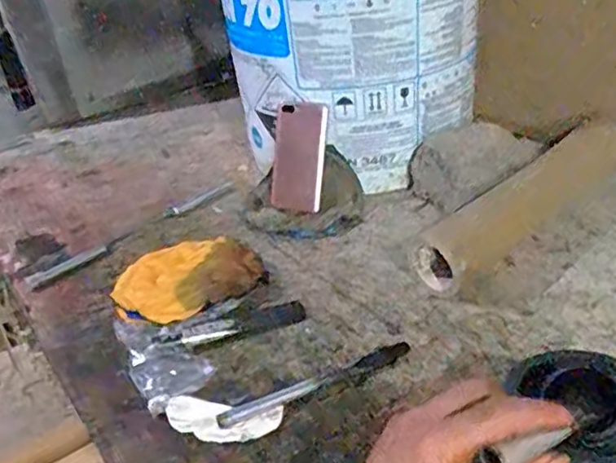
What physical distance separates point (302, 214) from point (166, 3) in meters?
0.559

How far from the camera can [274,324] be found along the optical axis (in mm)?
648

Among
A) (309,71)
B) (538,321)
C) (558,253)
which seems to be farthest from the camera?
(309,71)

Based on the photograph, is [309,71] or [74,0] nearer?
[309,71]

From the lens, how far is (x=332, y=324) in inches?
25.28

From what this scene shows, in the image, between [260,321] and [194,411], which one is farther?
[260,321]

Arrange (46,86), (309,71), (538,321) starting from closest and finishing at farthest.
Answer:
(538,321) → (309,71) → (46,86)

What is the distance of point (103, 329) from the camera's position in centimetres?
68.2

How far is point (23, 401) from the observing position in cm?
137.9

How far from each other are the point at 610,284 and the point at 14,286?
0.680 metres

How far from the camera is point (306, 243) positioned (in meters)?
0.781

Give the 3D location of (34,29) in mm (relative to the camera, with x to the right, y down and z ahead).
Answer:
(-492, -363, 1145)

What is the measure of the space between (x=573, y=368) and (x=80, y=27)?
3.445 ft

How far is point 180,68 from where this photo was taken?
1274mm

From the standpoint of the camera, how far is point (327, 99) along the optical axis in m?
0.807

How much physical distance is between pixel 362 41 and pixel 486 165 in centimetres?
21.0

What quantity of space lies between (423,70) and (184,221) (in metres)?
0.366

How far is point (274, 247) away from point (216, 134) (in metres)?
0.418

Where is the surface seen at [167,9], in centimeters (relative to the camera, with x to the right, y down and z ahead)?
(-25.8, -40.8, 116.9)

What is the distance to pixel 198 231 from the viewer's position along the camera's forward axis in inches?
32.18

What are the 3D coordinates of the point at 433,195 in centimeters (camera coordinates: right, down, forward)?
(15.6, -4.5, 79.5)

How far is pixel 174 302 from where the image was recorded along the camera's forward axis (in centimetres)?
67.5
